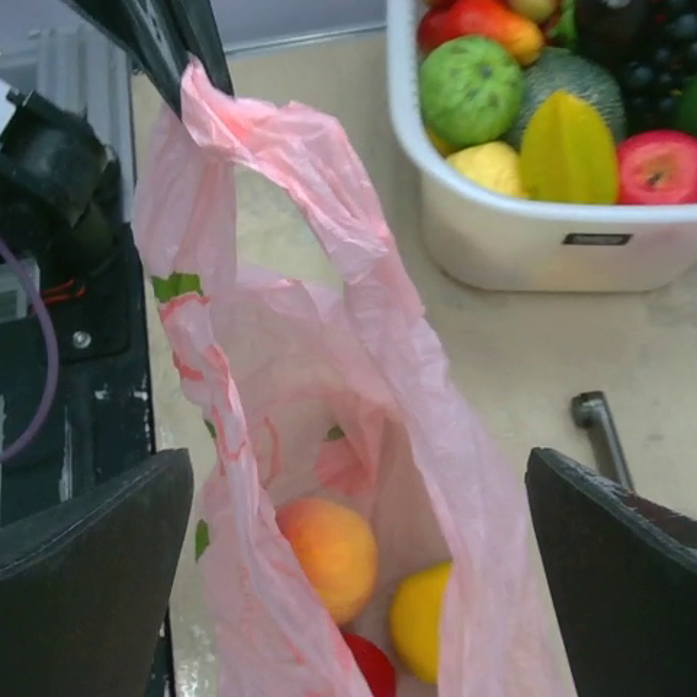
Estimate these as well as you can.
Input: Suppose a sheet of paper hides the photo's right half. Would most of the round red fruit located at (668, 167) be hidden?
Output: yes
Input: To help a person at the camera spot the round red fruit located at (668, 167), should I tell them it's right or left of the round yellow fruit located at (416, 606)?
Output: right
